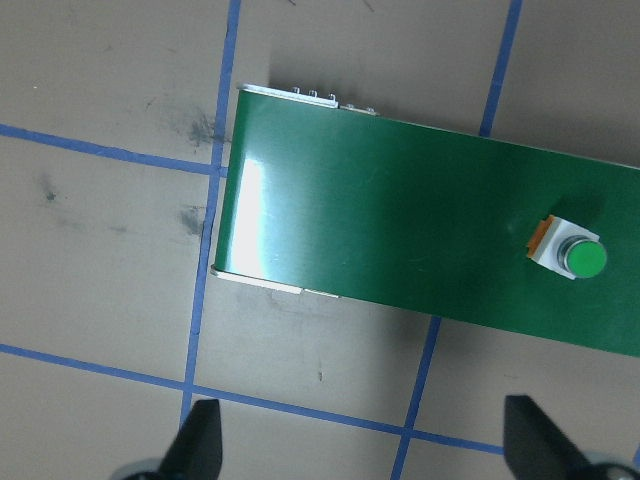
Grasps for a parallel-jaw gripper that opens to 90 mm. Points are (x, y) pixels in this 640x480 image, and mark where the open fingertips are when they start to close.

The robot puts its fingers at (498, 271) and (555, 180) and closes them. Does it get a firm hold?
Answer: No

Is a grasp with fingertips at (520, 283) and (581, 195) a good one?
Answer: Yes

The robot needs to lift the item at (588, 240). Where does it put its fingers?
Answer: [[543, 294], [582, 195]]

